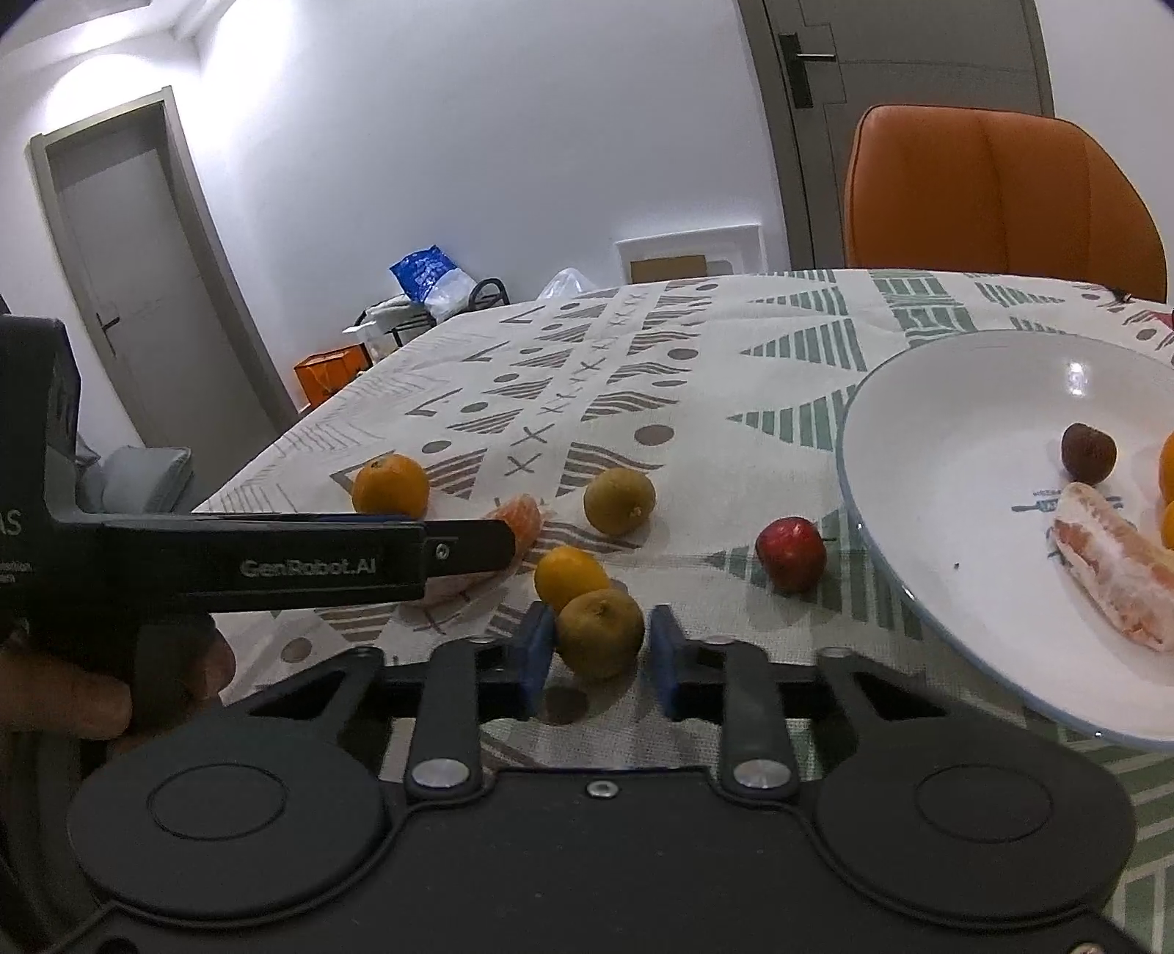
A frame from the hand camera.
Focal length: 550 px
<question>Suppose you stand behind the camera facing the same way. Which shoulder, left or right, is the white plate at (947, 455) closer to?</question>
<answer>right</answer>
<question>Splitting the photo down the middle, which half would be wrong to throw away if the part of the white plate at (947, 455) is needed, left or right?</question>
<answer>right</answer>
